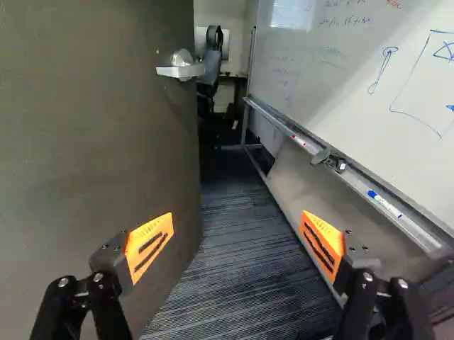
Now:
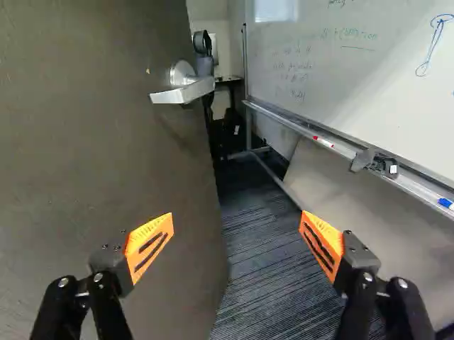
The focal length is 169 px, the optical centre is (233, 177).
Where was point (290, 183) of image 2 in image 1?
[272, 178]
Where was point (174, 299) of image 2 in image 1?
hidden
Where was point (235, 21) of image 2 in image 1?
[250, 23]
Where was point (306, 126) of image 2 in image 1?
[289, 126]
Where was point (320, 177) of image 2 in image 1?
[297, 174]
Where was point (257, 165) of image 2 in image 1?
[247, 159]
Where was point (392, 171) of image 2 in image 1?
[341, 168]
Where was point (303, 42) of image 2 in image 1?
[297, 52]
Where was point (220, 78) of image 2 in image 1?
[227, 73]
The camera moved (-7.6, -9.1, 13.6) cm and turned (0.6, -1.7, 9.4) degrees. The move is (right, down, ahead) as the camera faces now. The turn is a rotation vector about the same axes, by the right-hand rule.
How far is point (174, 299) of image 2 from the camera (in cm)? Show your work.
Match in image 1: hidden, so can't triangulate
Estimated depth ≈ 45.2 cm
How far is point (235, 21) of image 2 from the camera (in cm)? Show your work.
Match in image 1: (250, 23)
Lens distortion: small
With the camera's turn undone = (250, 23) rotated by (-0.6, 1.7, -9.4) degrees = (230, 25)
Shift in x = 230 - 235 = -5 px, too small to triangulate
Estimated depth ≈ 211.9 cm
